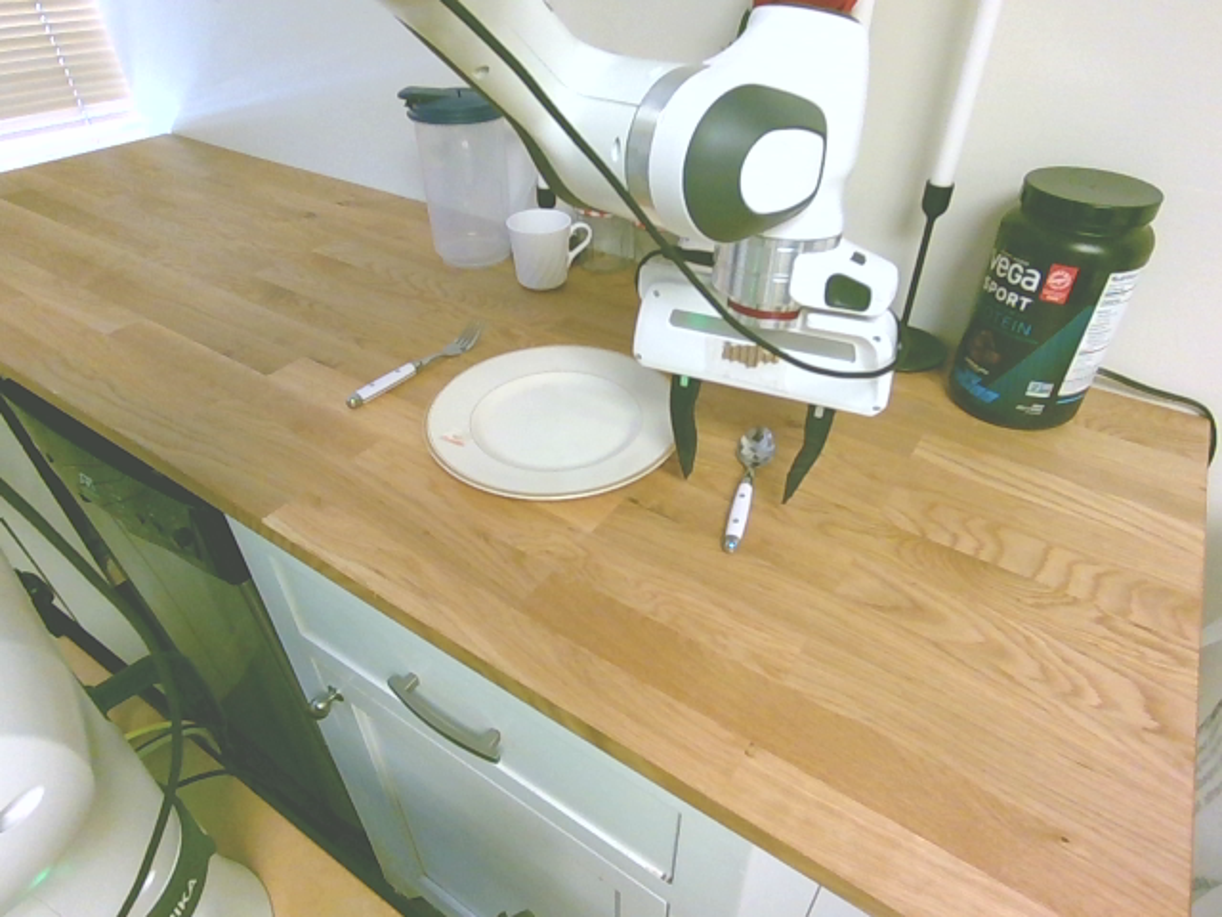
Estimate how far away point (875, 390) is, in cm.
53.6
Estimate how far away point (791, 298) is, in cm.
51.0
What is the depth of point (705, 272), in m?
0.564
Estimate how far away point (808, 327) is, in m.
0.535
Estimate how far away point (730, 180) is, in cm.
40.4
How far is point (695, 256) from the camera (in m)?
0.560
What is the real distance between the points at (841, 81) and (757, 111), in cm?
8.5
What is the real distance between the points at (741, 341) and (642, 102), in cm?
19.6
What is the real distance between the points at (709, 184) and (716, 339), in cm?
17.7
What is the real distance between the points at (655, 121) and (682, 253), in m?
0.158
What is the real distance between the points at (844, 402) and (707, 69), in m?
0.249
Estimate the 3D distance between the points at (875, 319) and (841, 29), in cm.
17.6
